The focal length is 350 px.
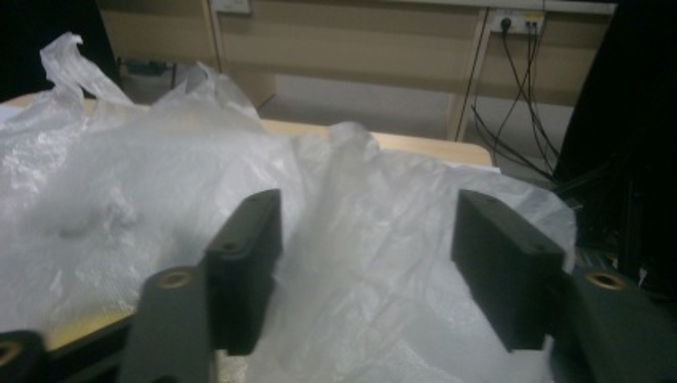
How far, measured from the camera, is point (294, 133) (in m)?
0.53

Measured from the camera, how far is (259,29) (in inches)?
64.11

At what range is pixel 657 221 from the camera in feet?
3.46

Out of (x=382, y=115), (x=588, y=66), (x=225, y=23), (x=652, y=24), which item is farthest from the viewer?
(x=382, y=115)

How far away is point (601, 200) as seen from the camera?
1.15 m

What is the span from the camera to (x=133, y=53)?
6.113 feet

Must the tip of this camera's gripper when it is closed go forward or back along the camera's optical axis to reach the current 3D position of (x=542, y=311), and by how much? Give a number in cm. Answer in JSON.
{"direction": "back", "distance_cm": 4.1}

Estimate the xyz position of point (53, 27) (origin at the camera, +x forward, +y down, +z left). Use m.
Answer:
(1.136, -0.540, 0.937)

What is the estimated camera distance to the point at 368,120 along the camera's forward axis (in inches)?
85.12

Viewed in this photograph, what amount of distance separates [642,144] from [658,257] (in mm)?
362

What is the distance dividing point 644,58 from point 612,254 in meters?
0.66

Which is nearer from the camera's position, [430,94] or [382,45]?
[382,45]

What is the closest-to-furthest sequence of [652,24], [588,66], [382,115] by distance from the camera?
[652,24] < [588,66] < [382,115]

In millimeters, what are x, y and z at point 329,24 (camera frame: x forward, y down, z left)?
(1545, -746, 37)

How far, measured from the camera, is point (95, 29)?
1.27 meters

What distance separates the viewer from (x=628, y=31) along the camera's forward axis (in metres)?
0.96

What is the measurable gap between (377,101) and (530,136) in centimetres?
103.8

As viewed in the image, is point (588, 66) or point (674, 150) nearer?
point (674, 150)

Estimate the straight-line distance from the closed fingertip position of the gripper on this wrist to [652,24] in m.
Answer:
1.26

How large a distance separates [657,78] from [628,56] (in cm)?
10.0

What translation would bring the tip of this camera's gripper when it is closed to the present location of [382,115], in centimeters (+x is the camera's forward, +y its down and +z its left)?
(211.2, -49.4, -27.5)

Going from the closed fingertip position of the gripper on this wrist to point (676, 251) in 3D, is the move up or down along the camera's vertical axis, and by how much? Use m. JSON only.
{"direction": "down", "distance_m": 0.171}

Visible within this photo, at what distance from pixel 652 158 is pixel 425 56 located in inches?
35.64

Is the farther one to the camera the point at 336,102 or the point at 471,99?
the point at 336,102

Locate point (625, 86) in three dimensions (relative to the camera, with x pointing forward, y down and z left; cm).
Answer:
(103.5, -31.5, -86.2)

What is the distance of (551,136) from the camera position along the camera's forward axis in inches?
60.87

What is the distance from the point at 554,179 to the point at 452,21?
763 mm
